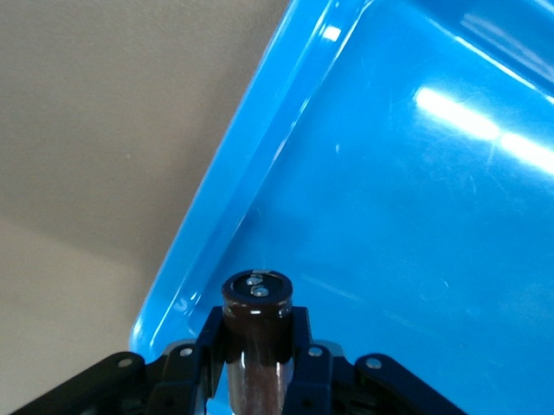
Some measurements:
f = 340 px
Depth reading at pixel x=541, y=129? I need it in inches.
6.0 inches from the camera.
Tell me the distance from the camera to pixel x=13, y=358. I need it in inches.
Somewhere near 9.7 inches.
dist pixel x=441, y=294 to pixel x=178, y=63? I need it in inches.
approx 7.3 inches
Who's closer to the camera, pixel x=441, y=294 or pixel x=178, y=63?
Should be pixel x=178, y=63.
What's the straight distance from pixel x=457, y=162 over to pixel x=511, y=222? I need it in inches.
I'd say 1.7 inches.
Pixel x=457, y=162 is less than 8.3 inches from camera, true?
Yep
how far between pixel x=214, y=361 and pixel x=541, y=129
I need it in inches.
Close to 6.9 inches.
